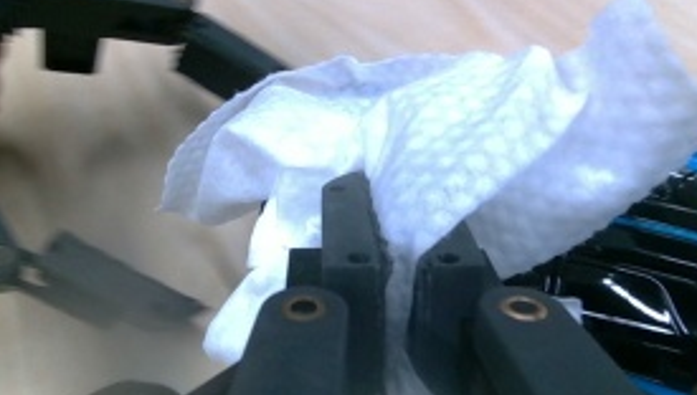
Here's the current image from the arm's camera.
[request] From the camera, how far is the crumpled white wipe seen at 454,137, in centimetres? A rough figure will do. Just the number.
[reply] 9
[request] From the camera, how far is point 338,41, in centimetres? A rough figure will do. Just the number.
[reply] 20
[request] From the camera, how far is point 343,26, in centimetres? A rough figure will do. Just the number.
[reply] 21
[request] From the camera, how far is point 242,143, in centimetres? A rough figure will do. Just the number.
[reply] 10
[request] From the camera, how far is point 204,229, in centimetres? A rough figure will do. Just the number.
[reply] 17
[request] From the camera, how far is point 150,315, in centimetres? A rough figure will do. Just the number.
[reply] 13
